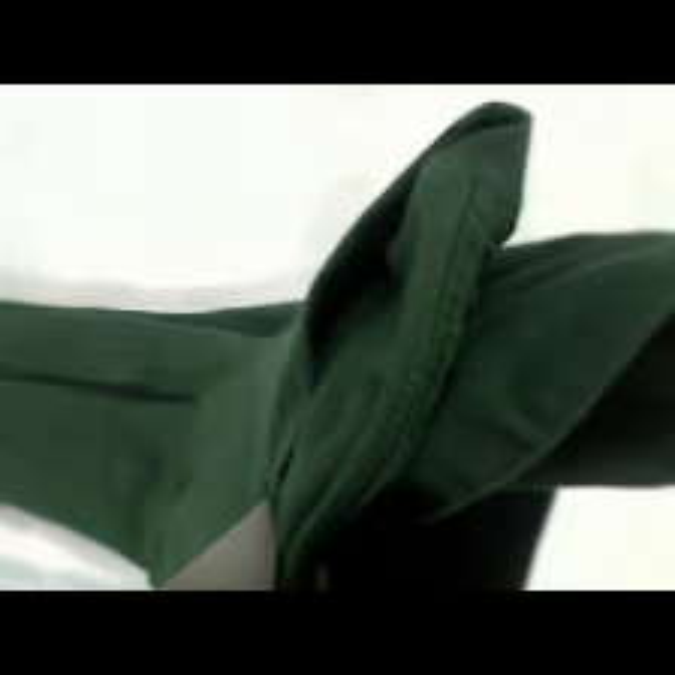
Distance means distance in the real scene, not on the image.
The distance of the spot at pixel (534, 221) from the spot at pixel (164, 188) is about 217 mm.
Between the spot at pixel (610, 173) and the spot at pixel (164, 188), the one more in the foreground is the spot at pixel (610, 173).
Along the camera's viewing axis, the spot at pixel (176, 251) is 411 mm out.
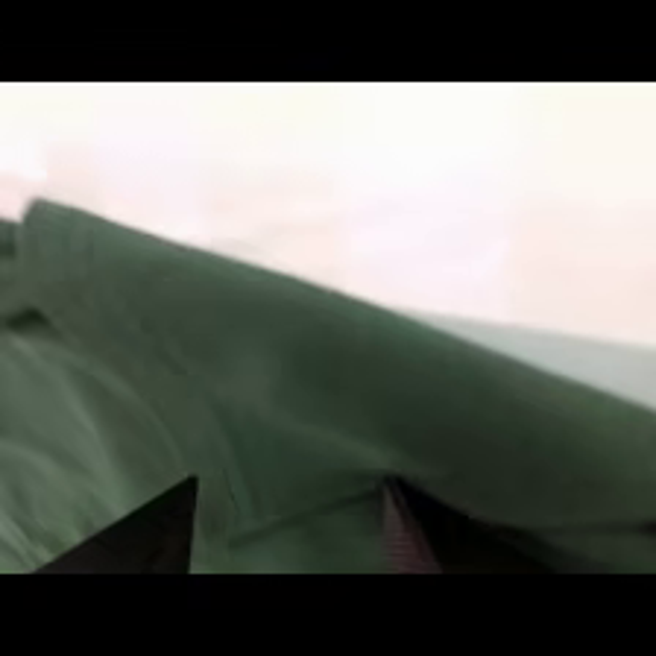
The distance of the spot at pixel (332, 221) from the spot at pixel (303, 130) is about 21 mm.
Along the camera's viewing axis, the spot at pixel (209, 136) is 168 mm out.
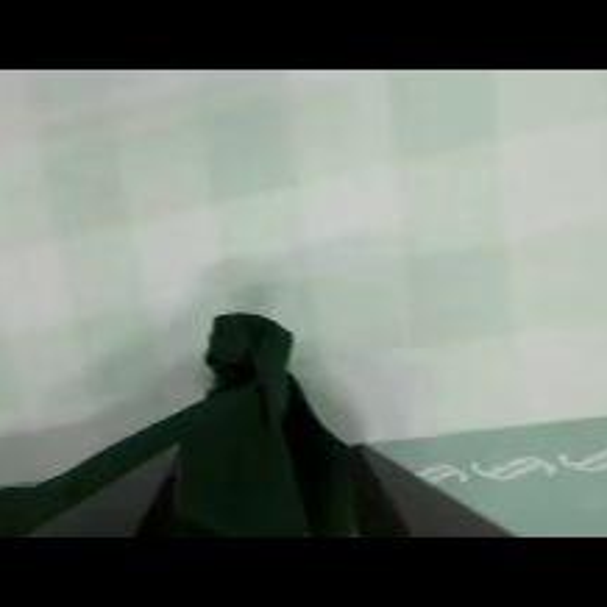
The distance of the spot at pixel (346, 421) from the spot at pixel (321, 112) is about 132 mm.
Along the camera's viewing axis, the spot at pixel (15, 302) is 312 mm out.
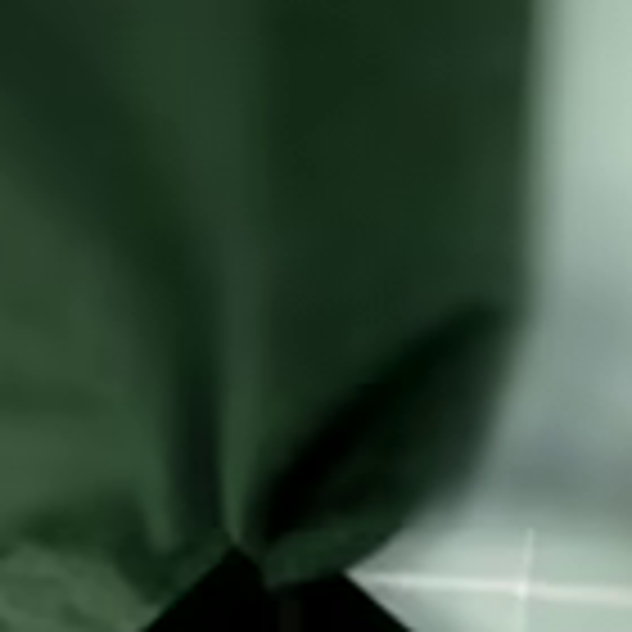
The distance of the spot at pixel (543, 69) from the spot at pixel (620, 69) is about 8 mm.
Along the camera's viewing axis, the spot at pixel (575, 241) is 121 mm out.
